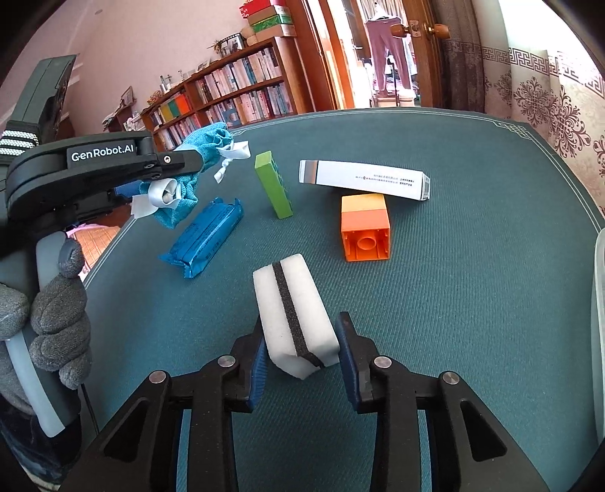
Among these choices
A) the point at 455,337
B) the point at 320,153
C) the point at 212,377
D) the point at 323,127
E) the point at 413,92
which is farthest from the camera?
the point at 413,92

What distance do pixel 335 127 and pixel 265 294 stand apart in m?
0.346

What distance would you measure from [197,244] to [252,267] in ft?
0.190

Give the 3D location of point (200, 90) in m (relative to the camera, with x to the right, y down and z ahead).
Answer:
(-0.756, -1.221, 1.270)

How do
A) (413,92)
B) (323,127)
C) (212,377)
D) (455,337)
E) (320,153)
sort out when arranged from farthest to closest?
(413,92)
(323,127)
(320,153)
(455,337)
(212,377)

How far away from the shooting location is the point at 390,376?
0.222 ft

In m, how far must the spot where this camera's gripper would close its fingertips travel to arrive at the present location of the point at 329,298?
0.029

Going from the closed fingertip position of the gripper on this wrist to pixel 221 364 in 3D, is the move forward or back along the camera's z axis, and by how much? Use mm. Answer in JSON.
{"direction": "back", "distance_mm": 54}

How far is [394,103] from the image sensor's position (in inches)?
94.92

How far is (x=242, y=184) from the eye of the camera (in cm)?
29.8

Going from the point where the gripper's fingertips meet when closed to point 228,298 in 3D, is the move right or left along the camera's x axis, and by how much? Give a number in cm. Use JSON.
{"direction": "left", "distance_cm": 5.9}

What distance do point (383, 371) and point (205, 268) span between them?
0.181 m

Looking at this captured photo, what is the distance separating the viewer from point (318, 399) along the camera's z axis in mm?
109

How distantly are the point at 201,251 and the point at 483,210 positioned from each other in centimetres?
25.7

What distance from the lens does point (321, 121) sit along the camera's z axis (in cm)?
39.5

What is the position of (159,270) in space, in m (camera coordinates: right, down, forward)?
(-0.160, 0.016, 0.225)

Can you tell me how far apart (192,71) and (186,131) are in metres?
0.542

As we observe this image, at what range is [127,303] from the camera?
0.204 m

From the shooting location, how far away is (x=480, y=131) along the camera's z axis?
10.03 inches

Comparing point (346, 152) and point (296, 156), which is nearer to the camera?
point (346, 152)

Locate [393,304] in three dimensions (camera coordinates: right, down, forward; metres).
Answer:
(0.056, 0.030, 0.135)

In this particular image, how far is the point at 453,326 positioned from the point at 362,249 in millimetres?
81

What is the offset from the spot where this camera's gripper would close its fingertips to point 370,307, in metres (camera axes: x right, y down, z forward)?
(0.041, -0.005, 0.009)

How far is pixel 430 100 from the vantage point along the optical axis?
48.3cm

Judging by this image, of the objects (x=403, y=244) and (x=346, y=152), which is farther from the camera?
(x=346, y=152)

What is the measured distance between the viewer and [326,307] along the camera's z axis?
0.147 m
